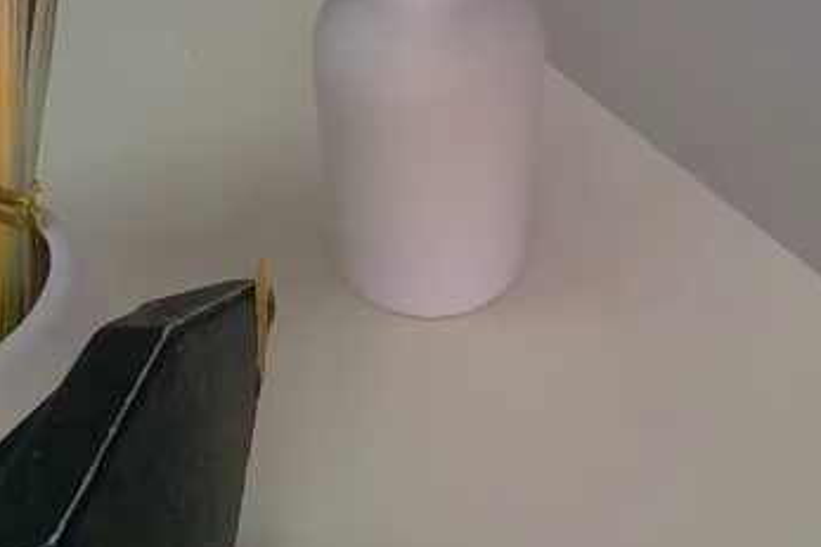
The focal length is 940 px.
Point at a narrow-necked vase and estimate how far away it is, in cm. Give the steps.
Location: (431, 126)
Edge pixels: (318, 112), (543, 101)
Size in the image = sqrt((543 - 318)^2 + (112 - 101)^2) = 225 px
Real size: about 7.4 cm
Distance = focal length * real size / size in the image = 940 * 7.4 / 225 = 30.9 cm
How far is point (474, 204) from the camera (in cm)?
31.2
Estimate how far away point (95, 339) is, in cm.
7.7
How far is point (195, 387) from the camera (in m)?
0.080
